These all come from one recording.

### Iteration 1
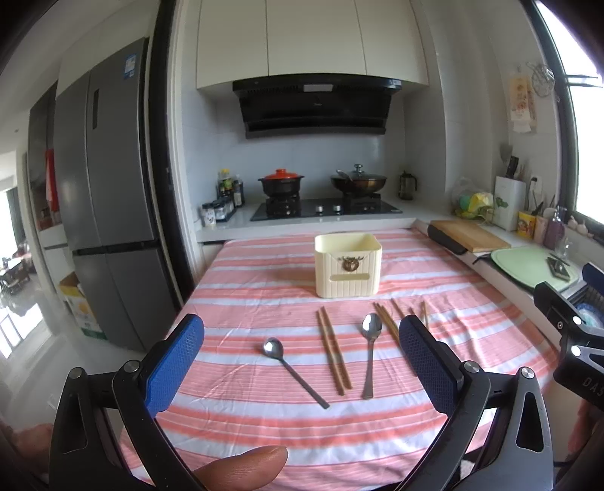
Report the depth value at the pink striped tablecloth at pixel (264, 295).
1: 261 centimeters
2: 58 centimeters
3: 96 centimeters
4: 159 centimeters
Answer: 2
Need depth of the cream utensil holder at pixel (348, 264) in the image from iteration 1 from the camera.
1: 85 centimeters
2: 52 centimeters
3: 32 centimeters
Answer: 2

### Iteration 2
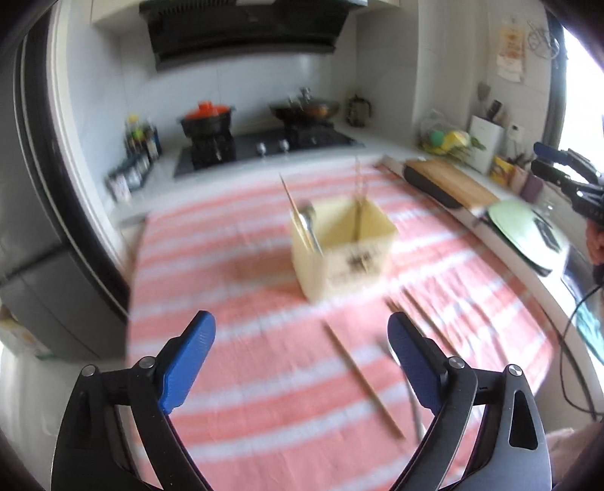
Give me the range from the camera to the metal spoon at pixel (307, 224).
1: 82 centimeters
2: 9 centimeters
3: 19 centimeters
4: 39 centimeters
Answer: 4
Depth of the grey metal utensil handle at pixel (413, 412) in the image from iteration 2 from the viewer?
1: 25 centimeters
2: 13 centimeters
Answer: 1
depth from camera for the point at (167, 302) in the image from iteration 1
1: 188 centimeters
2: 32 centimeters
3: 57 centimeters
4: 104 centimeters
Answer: 4
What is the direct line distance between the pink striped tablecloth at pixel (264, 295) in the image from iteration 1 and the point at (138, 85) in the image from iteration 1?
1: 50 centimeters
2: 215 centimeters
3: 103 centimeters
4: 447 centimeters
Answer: 3
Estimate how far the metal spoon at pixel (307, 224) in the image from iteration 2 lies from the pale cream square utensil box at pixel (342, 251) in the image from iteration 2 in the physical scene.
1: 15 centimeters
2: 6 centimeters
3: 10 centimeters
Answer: 3
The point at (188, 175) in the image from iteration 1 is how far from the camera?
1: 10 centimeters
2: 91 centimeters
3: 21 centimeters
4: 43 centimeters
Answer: 2
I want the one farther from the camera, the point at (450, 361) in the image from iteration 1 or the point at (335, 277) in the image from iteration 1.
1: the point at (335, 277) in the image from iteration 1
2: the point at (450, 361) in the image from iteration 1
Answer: 1
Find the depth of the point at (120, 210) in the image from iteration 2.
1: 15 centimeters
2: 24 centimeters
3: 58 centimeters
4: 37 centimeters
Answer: 3
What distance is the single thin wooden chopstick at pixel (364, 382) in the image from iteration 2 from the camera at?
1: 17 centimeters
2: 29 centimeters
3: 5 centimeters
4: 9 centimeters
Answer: 2
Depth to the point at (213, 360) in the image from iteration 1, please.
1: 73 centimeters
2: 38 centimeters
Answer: 2
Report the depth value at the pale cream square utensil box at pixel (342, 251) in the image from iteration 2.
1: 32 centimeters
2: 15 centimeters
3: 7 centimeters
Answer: 1
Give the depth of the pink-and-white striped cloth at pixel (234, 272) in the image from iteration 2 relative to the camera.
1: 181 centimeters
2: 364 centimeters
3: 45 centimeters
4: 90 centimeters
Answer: 3
